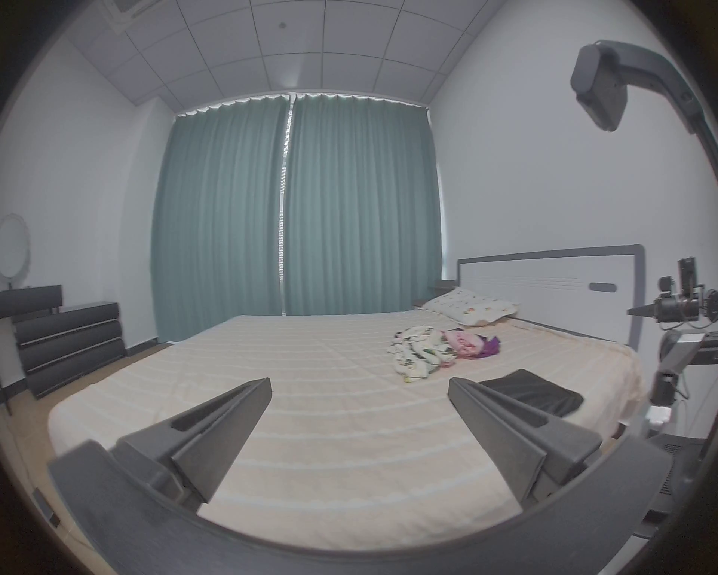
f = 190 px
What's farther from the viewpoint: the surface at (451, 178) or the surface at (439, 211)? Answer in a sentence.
For the surface at (451, 178) versus the surface at (439, 211), the deeper object is the surface at (439, 211).

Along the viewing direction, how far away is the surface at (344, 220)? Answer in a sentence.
From where the picture was taken, the surface at (344, 220) is about 1.86 m away.

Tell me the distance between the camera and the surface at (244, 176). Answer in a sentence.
Measured from the camera, the surface at (244, 176) is 1.66 m away.

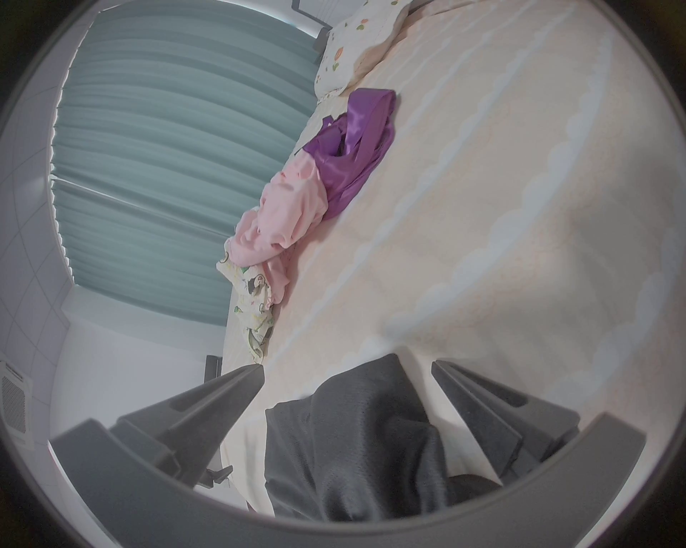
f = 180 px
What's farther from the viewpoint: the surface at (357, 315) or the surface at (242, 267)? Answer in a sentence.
For the surface at (357, 315) versus the surface at (242, 267), the deeper object is the surface at (242, 267).

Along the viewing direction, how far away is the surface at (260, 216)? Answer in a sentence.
From where the picture was taken, the surface at (260, 216) is about 0.22 m away.

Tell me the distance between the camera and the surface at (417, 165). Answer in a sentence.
Measured from the camera, the surface at (417, 165) is 0.14 m away.

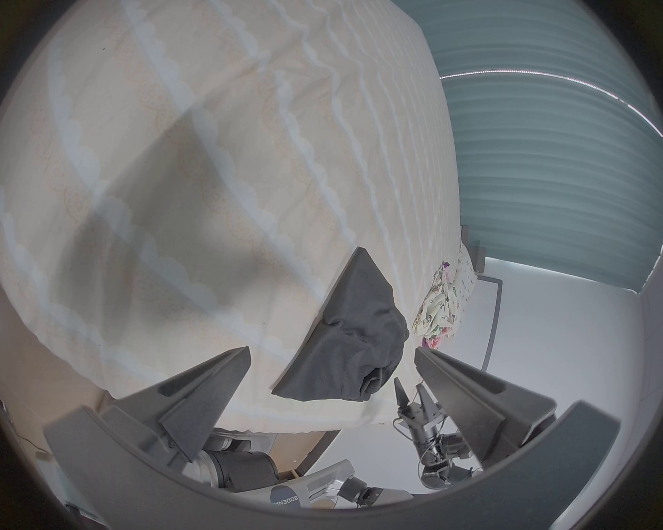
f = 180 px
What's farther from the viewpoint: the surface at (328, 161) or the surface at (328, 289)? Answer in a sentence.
For the surface at (328, 161) versus the surface at (328, 289), the deeper object is the surface at (328, 289).

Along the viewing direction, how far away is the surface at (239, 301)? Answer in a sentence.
From where the picture was taken, the surface at (239, 301) is about 0.13 m away.

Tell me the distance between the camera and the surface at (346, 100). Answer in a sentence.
Measured from the camera, the surface at (346, 100) is 0.17 m away.

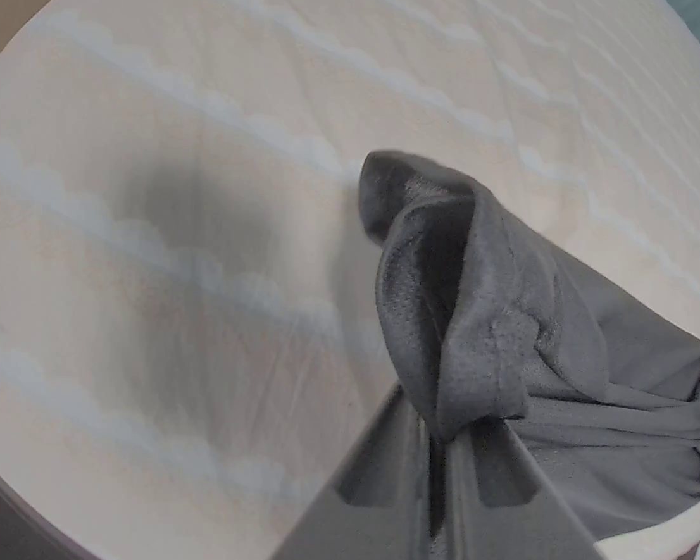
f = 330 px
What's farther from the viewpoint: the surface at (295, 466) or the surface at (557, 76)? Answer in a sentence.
For the surface at (295, 466) versus the surface at (557, 76), the deeper object is the surface at (557, 76).

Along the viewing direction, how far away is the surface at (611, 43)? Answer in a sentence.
From where the picture was taken, the surface at (611, 43) is about 0.27 m away.

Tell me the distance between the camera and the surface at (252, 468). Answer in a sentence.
Measured from the camera, the surface at (252, 468) is 0.14 m away.

